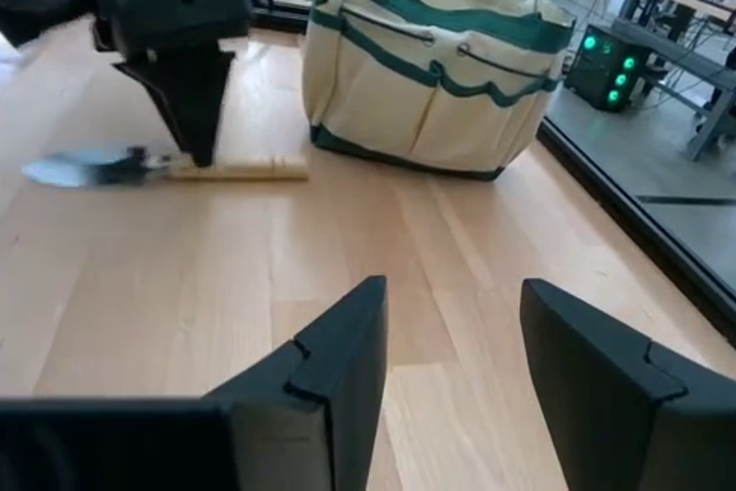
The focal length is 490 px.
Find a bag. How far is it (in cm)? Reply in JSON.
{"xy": [432, 70], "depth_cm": 33.7}
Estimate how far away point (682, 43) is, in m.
3.16
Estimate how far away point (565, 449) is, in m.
0.08
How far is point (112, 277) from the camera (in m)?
0.26
